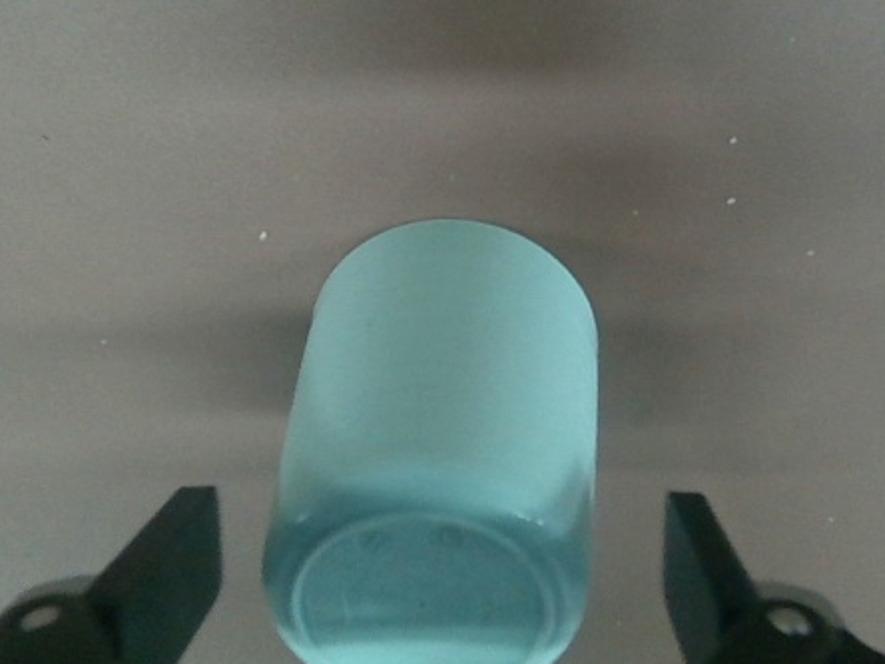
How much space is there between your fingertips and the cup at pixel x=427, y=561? 4.1 cm
